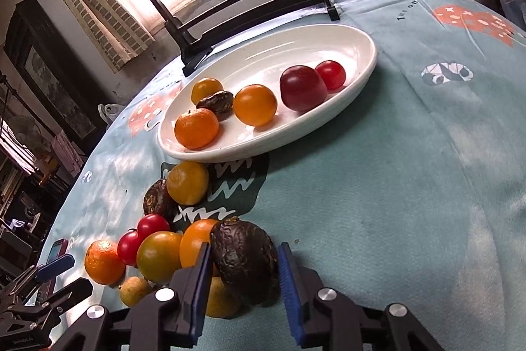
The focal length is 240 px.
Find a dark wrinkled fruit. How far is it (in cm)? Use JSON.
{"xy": [244, 251], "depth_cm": 10.8}
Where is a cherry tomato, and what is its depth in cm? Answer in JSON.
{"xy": [151, 223], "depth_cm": 18.6}
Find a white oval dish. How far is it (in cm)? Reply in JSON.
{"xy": [259, 62], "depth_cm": 30.7}
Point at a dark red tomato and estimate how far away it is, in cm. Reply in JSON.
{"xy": [303, 88], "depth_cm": 16.9}
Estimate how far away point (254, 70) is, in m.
0.305
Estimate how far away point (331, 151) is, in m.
0.164
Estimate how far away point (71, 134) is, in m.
1.582
